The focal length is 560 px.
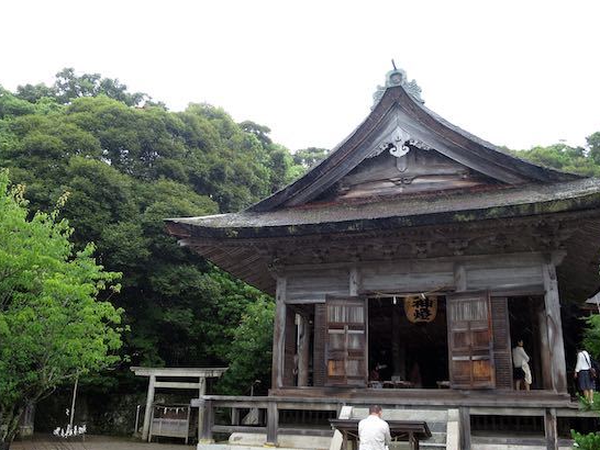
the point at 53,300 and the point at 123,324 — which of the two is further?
the point at 123,324

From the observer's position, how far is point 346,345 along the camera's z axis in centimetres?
1332

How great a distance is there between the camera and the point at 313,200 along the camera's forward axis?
51.9ft

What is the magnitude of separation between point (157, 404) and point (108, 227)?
8.29 meters

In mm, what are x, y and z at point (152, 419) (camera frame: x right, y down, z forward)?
(-5997, 7914, 22505)

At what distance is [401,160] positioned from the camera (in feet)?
50.2

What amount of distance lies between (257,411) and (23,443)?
9.30 meters

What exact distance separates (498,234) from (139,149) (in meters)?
22.3

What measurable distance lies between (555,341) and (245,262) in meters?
8.16

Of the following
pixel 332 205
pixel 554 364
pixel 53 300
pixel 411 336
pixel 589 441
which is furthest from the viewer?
pixel 411 336

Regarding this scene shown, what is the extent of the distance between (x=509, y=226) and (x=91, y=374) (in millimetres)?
18100

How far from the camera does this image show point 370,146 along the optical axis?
15.4m

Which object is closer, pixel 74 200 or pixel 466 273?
pixel 466 273

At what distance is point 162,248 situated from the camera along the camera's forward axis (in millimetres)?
27091

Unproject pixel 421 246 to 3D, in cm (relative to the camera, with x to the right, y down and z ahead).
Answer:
(286, 51, 1330)

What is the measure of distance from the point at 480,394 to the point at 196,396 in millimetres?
16754

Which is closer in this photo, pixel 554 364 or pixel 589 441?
pixel 589 441

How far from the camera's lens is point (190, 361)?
27.3 meters

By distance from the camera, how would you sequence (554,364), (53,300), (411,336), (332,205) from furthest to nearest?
1. (411,336)
2. (332,205)
3. (554,364)
4. (53,300)

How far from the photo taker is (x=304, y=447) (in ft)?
39.9

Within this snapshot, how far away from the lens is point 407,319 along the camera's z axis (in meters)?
19.2

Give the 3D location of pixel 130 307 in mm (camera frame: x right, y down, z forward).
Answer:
(-8205, 4010, 26971)

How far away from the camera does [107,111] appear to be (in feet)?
101
